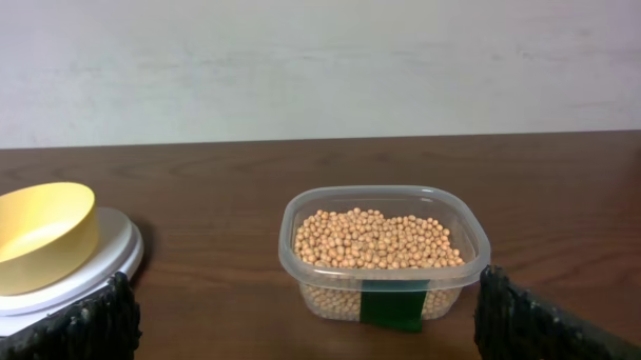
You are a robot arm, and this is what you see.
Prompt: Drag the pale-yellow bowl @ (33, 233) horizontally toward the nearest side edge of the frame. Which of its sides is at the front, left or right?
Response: Left

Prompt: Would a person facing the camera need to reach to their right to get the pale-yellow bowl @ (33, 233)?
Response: Yes

